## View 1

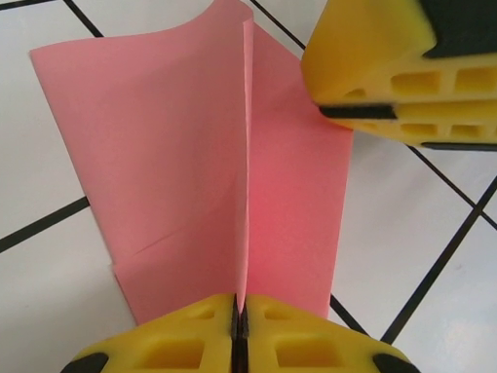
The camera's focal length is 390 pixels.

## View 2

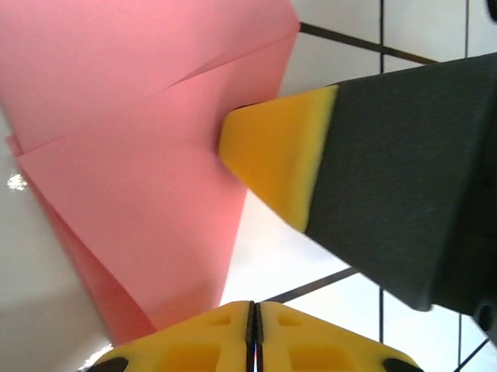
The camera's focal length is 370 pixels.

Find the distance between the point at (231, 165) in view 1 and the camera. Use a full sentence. The point at (231, 165) in view 1 is at a depth of 15.1 cm.
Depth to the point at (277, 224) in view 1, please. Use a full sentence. The depth of the point at (277, 224) in view 1 is 14.5 cm.
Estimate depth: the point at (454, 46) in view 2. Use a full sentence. The distance between the lens and the point at (454, 46) in view 2 is 22.1 cm.
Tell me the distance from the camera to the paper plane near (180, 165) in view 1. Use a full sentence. The paper plane near (180, 165) in view 1 lies at roughly 14.4 cm from the camera.
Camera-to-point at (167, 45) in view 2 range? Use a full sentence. Looking through the camera, the point at (167, 45) in view 2 is about 10.3 cm away.
